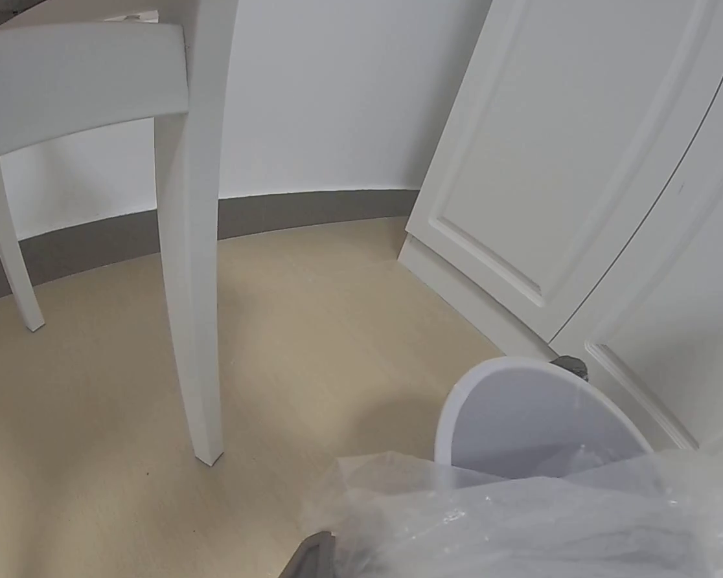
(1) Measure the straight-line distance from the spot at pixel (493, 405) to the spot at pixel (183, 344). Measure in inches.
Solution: 9.7 inches
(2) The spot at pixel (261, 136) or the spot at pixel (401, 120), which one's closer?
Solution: The spot at pixel (261, 136)
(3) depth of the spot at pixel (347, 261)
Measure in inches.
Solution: 30.9 inches
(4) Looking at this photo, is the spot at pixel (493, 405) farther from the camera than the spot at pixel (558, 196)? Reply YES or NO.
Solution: NO
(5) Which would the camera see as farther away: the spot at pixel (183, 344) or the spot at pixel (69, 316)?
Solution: The spot at pixel (69, 316)
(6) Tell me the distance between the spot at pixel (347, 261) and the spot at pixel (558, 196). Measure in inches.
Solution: 17.9 inches
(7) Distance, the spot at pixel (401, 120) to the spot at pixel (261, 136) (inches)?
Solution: 15.6 inches
